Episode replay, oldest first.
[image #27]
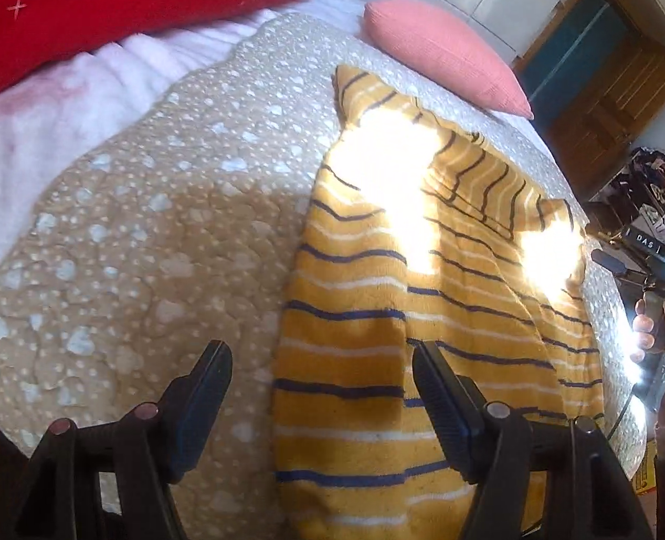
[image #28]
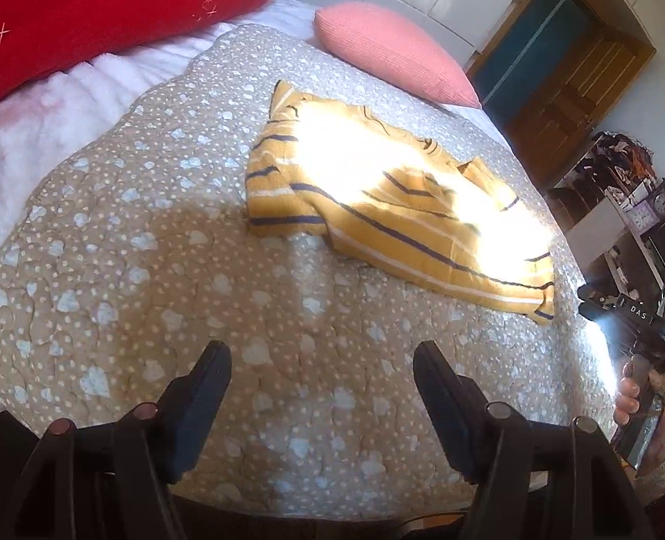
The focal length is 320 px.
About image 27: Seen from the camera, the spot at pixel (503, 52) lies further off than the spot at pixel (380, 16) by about 1155 mm.
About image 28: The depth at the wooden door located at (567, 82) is 2069 mm.
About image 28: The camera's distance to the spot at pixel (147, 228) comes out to 186 mm.
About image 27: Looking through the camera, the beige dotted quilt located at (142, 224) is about 155 mm away.
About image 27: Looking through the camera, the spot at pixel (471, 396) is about 81 mm away.
